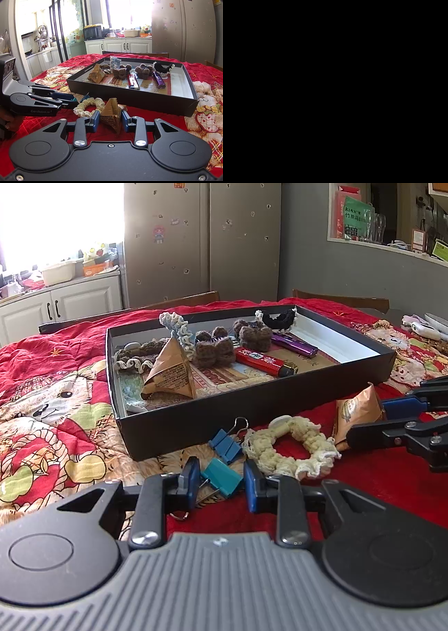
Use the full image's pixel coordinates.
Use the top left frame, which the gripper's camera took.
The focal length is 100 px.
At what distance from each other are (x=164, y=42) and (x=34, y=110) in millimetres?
1342

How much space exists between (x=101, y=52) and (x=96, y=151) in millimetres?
2042

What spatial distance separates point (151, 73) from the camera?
0.303 metres

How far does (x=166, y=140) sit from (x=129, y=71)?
272 millimetres

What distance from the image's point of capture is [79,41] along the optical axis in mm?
2011

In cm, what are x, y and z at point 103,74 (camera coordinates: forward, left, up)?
(30.9, 2.3, 3.9)

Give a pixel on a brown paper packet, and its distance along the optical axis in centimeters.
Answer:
[111, 115], 13.0 centimeters

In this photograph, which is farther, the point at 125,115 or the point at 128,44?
the point at 128,44

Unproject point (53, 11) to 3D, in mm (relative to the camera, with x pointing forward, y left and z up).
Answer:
(1226, 993, 1326)

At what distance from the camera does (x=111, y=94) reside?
0.217 metres

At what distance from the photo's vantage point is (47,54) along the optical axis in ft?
7.757

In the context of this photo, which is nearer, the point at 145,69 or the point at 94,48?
the point at 145,69

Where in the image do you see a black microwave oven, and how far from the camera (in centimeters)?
[93,33], 181.4 centimeters

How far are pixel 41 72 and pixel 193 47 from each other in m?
4.104

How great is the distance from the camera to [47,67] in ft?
9.156

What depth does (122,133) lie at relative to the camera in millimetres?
153

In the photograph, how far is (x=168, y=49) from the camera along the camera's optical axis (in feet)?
3.507

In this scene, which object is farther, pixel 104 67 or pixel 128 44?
pixel 128 44

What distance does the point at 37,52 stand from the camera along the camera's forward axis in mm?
3004
